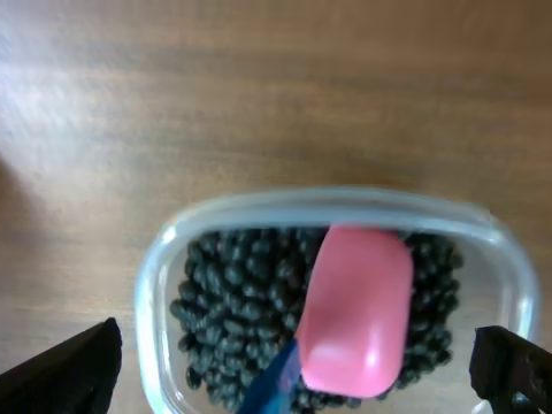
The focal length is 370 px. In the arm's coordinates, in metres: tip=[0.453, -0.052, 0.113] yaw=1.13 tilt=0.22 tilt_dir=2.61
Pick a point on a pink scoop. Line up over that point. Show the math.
Pink scoop: pixel (354, 311)
Spot straight below the gripper: (299, 260)
Offset right in the picture ≈ 0.022 m
Offset up in the picture ≈ -0.017 m
Picture right, in the arm's axes = (cos(yaw), sin(yaw)) = (cos(1.13), sin(1.13)) = (0.427, 0.904)
Picture up, in the arm's axes = (-sin(yaw), cos(yaw)) = (-0.904, 0.427)
Move = offset right × picture right + offset up × picture up = 0.022 × (0.427, 0.904) + (-0.017) × (-0.904, 0.427) = (0.025, 0.013) m
Goal = tip + move = (0.453, -0.052) + (0.025, 0.013) = (0.478, -0.039) m
Length of the move = √(0.025² + 0.013²) = 0.028 m
Already lined up (within 0.02 m)? 0.028 ≥ 0.02, so no
